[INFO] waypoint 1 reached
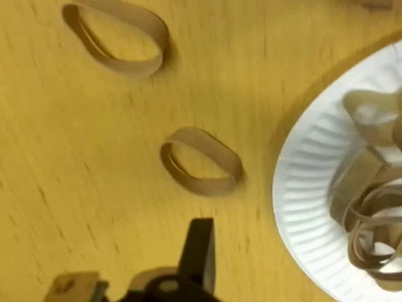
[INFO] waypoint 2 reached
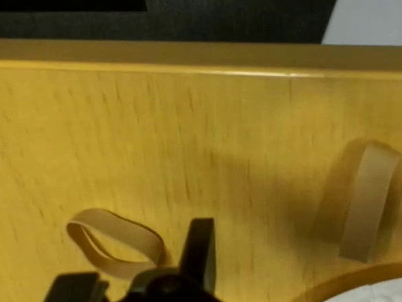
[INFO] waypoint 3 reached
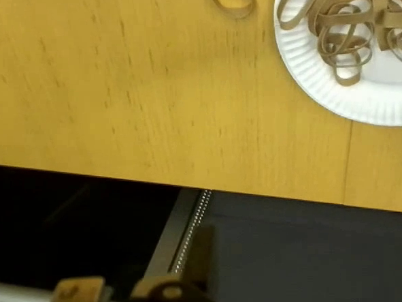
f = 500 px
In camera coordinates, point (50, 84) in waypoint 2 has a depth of 0.23 metres.
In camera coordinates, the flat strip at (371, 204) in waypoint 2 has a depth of 0.19 metres.
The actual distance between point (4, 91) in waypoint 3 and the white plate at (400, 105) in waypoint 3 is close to 0.49 metres.
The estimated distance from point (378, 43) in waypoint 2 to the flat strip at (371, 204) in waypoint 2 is 0.07 metres.
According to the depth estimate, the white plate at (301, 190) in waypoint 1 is 0.27 metres from the camera.
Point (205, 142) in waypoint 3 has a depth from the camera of 0.64 metres.
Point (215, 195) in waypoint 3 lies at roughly 0.71 metres from the camera.
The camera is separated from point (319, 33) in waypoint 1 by 0.22 metres.
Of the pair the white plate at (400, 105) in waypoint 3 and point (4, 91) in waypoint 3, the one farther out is point (4, 91) in waypoint 3.
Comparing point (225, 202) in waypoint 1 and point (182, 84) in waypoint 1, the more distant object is point (225, 202) in waypoint 1.
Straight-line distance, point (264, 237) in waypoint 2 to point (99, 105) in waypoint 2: 0.10 metres.
